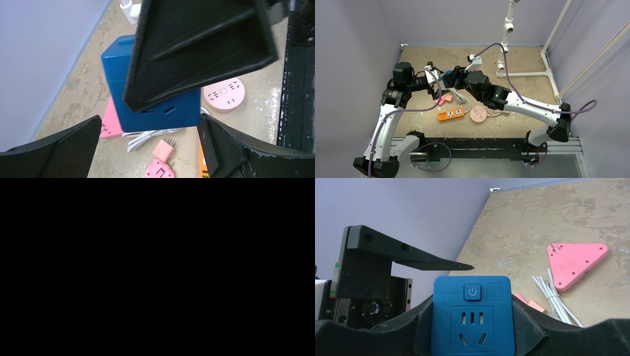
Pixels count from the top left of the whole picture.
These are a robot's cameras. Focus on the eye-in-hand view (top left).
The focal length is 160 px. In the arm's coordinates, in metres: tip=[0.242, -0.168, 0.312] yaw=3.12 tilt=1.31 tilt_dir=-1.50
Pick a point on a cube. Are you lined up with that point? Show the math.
Cube: pixel (158, 120)
Where the gripper would land if it went straight down: (151, 116)
Error right in the image ≈ 0.017 m
Error up in the image ≈ -0.015 m
Image right, in the arm's axes = (cos(yaw), sin(yaw)) = (cos(3.12), sin(3.12)) = (-1.000, 0.022)
Image up, in the arm's axes = (-sin(yaw), cos(yaw)) = (-0.022, -1.000)
Move = error right × image right + error up × image up = 0.017 × (-1.000, 0.022) + (-0.015) × (-0.022, -1.000) = (-0.017, 0.015) m
Goal = tip + move = (0.242, -0.168) + (-0.017, 0.015) = (0.225, -0.153) m
Length of the move = √((-0.017)² + 0.015²) = 0.023 m
Lined up (within 0.02 m)? 0.023 ≥ 0.02, so no
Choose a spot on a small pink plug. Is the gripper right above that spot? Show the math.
Small pink plug: pixel (162, 149)
Where the gripper would land if it went straight down: (151, 116)
Error right in the image ≈ -0.066 m, after correcting for the viewing angle (in raw pixels, the point is right of the landing spot)
Error up in the image ≈ -0.001 m
Image right, in the arm's axes = (cos(yaw), sin(yaw)) = (cos(3.12), sin(3.12)) = (-1.000, 0.022)
Image up, in the arm's axes = (-sin(yaw), cos(yaw)) = (-0.022, -1.000)
Move = error right × image right + error up × image up = -0.066 × (-1.000, 0.022) + (-0.001) × (-0.022, -1.000) = (0.066, 0.000) m
Goal = tip + move = (0.242, -0.168) + (0.066, 0.000) = (0.308, -0.168) m
Length of the move = √(0.066² + 0.000²) = 0.066 m
Lined up (within 0.02 m)? 0.066 ≥ 0.02, so no
